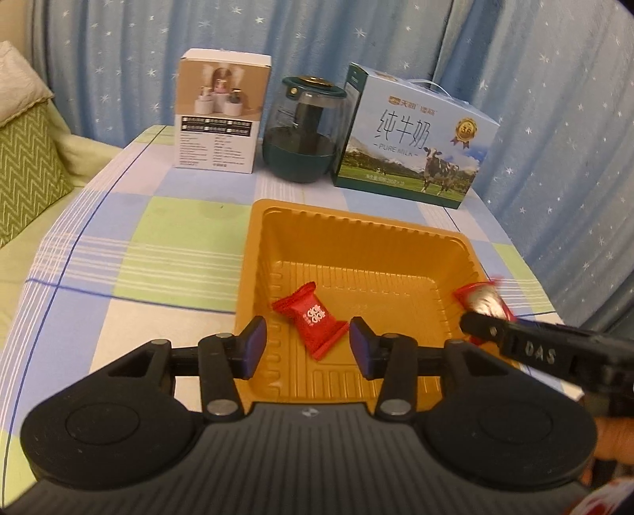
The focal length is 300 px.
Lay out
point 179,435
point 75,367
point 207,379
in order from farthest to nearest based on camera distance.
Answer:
point 75,367, point 207,379, point 179,435

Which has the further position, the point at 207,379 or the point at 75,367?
the point at 75,367

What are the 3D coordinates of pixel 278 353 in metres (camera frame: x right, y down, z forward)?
(-0.029, 0.096, 0.264)

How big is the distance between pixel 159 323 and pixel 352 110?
405 millimetres

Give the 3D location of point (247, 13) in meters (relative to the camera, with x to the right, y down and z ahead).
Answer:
(-0.156, -0.597, 0.554)

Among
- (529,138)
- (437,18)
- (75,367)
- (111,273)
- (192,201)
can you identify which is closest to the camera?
(75,367)

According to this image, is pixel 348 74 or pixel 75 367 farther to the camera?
pixel 348 74

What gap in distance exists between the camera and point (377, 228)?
1.082 feet

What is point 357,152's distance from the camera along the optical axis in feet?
1.53

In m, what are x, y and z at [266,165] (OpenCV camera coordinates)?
(-0.074, -0.149, 0.500)

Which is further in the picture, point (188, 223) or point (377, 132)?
point (377, 132)

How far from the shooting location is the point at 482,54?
0.49 metres

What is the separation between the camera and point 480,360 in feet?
0.26

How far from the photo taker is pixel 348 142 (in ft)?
1.49

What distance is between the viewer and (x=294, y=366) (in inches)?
10.20

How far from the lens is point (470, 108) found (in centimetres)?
44.5

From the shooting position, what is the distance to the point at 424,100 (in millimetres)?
406

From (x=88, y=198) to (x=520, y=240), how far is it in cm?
108.9

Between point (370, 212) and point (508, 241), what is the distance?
337 mm

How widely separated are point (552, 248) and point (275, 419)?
118.7cm

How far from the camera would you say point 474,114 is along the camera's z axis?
42.1cm

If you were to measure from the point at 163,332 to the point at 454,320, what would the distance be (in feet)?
1.08
